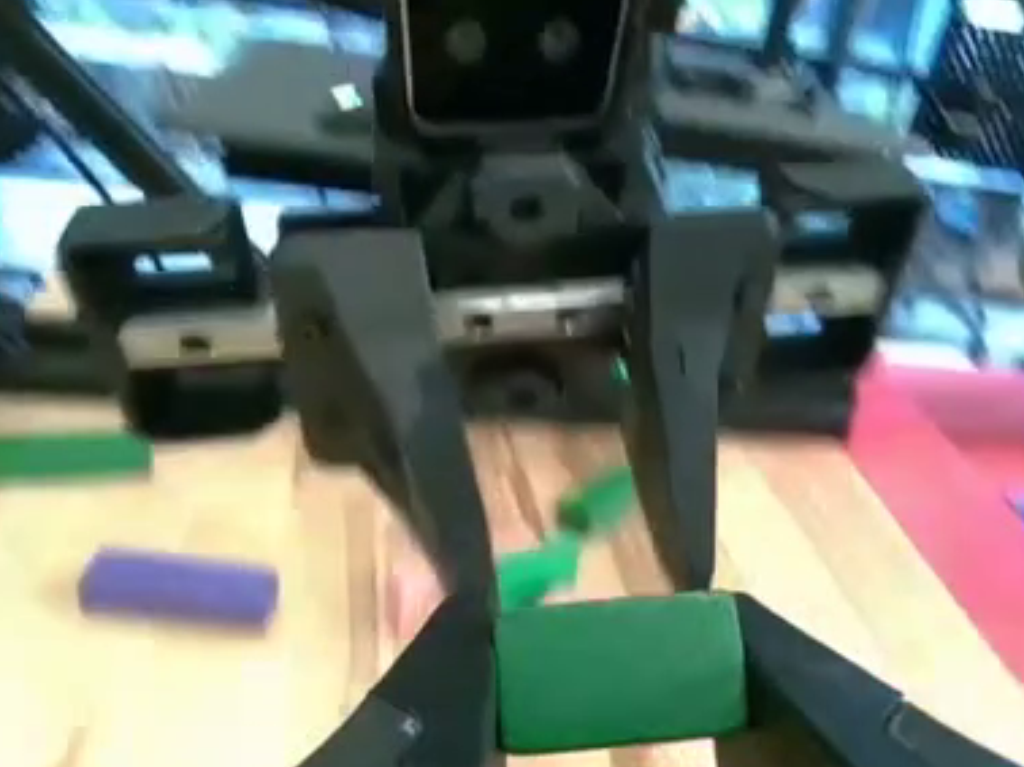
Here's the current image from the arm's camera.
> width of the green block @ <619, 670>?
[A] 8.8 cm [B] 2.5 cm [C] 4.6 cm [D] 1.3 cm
D
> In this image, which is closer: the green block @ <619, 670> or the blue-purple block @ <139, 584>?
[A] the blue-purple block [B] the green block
B
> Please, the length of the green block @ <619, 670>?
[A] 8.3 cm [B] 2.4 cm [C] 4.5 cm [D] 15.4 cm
B
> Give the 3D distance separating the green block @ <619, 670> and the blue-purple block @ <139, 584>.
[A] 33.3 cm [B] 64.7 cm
A
